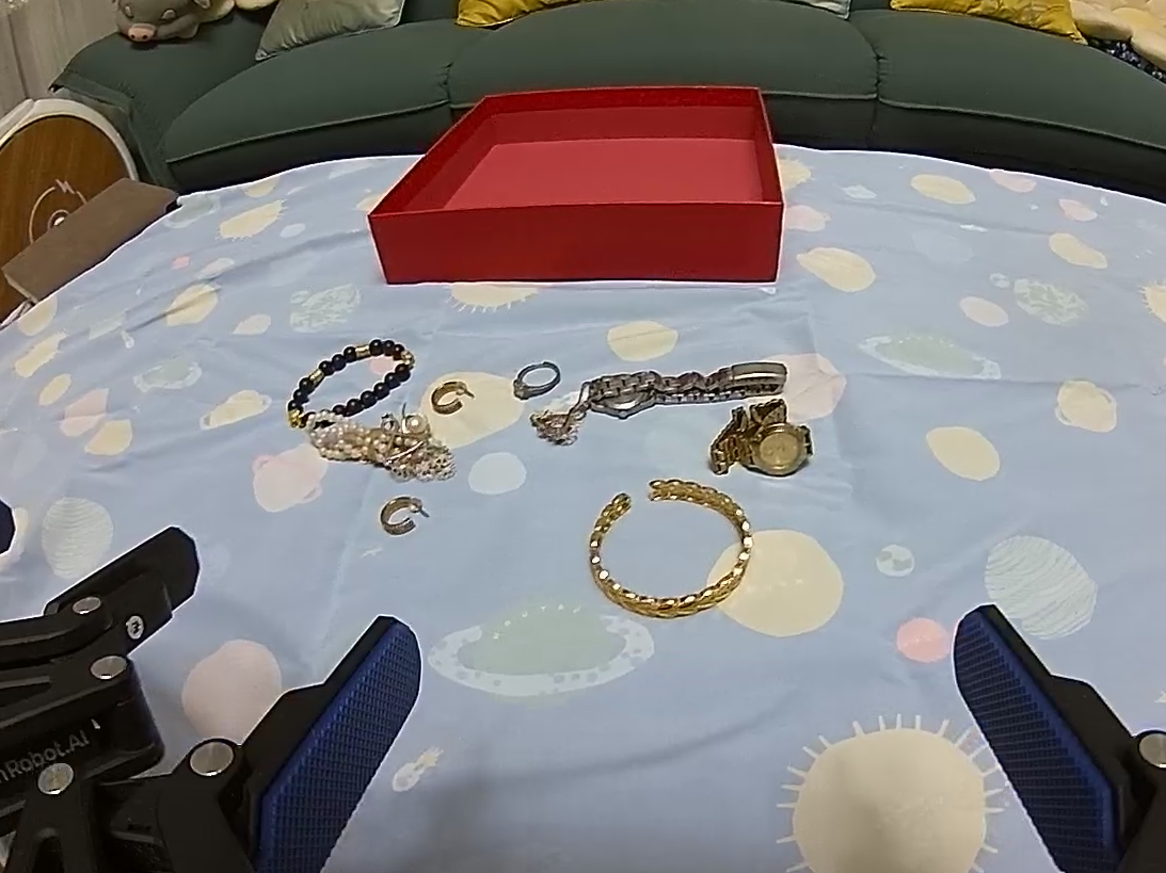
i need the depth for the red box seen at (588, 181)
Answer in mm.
~474 mm
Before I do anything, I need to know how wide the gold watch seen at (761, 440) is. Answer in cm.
~3.9 cm
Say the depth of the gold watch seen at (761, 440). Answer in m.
~0.271 m
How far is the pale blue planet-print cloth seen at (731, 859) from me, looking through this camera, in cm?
~15.8 cm
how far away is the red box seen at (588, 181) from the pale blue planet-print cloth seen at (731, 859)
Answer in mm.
~451 mm
